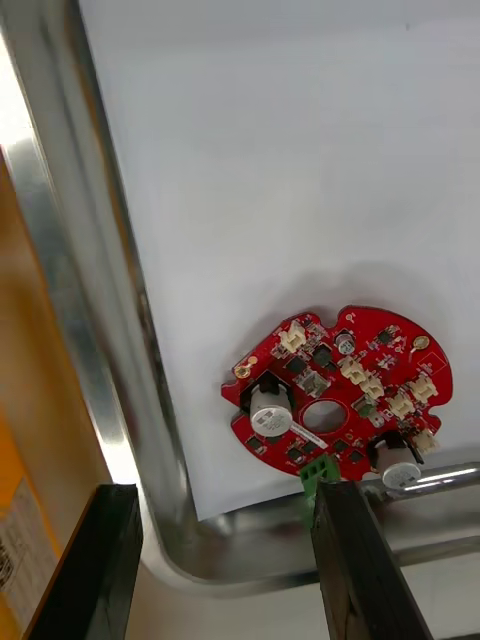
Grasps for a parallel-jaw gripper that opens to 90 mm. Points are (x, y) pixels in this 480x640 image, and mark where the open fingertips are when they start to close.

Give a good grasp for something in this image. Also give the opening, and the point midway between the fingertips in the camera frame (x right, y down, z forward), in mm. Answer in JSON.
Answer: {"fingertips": [[332, 397], [391, 353]], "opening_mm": 29, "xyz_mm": [51, 26, 153]}

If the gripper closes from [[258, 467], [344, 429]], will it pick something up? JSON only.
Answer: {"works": false, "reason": "misses"}

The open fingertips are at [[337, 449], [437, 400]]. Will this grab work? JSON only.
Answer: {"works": false, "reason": "slips"}

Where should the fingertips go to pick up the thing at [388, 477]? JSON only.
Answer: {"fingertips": [[362, 492], [427, 407]]}

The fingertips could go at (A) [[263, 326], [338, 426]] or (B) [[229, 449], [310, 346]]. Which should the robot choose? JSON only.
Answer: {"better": "B", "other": "slips"}

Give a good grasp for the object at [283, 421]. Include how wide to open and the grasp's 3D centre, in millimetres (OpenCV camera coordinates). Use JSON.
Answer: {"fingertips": [[232, 374], [293, 428]], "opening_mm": 37, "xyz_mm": [14, 37, 157]}

